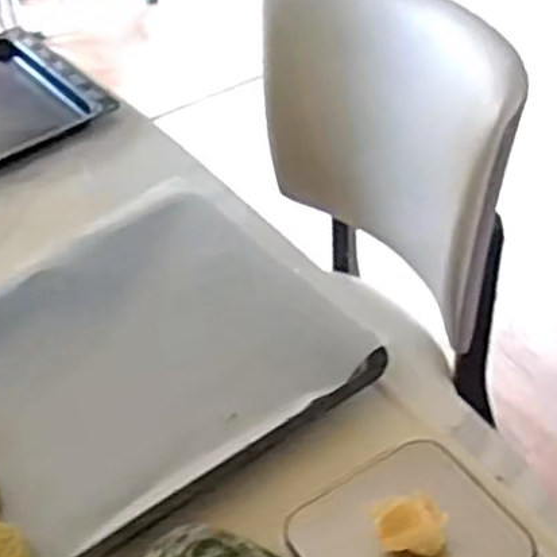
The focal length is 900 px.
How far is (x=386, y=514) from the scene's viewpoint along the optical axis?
512 millimetres

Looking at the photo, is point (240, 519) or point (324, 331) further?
point (324, 331)

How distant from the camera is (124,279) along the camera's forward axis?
29.88 inches

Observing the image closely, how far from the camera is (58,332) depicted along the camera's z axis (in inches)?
29.21

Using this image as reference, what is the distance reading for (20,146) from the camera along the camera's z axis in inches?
41.01

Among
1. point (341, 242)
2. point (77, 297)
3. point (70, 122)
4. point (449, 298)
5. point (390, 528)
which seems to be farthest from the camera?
point (341, 242)

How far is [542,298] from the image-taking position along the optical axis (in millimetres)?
1799

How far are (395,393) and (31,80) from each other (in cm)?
69.1

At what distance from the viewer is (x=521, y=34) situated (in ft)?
7.704

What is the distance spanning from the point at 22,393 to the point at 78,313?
78mm

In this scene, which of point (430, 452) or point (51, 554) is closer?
point (430, 452)

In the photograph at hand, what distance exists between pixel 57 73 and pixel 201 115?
3.751 feet

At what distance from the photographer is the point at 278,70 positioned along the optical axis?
1120 mm

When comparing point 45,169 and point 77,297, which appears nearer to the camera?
point 77,297

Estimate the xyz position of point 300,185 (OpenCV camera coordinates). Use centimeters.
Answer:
(2.8, -11.7, 116.2)

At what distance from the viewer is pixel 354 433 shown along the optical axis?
0.633m

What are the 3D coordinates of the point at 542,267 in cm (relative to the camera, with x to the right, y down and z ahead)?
(55.0, -2.3, 184.7)

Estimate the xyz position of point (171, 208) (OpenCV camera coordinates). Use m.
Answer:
(-0.089, -0.058, 0.782)

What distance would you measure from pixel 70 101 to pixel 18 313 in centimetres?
39.5

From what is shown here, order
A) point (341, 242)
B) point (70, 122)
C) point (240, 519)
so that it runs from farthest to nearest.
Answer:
point (341, 242), point (70, 122), point (240, 519)

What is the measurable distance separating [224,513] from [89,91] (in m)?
0.645

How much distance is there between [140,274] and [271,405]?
0.577ft

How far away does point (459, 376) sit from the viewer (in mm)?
1103
